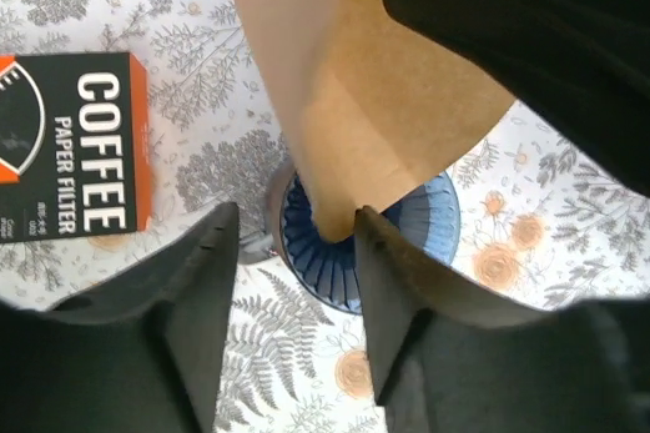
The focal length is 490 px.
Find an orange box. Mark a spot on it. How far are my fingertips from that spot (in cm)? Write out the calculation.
Where the fingertips would meet: pixel (294, 213), depth ≈ 14.9 cm
Orange box: pixel (43, 132), depth ≈ 33.1 cm
Forward = object depth - fingertip depth = 33.1 - 14.9 = 18.2 cm
Right of the fingertips ≈ -17.5 cm
Down from the fingertips ≈ -3.1 cm
Straight-line distance = √(forward² + right² + down²) = √(18.2² + (-17.5)² + (-3.1)²) = 25.4 cm
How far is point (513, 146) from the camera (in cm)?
42.8
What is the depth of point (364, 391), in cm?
40.1
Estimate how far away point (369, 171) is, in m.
0.155
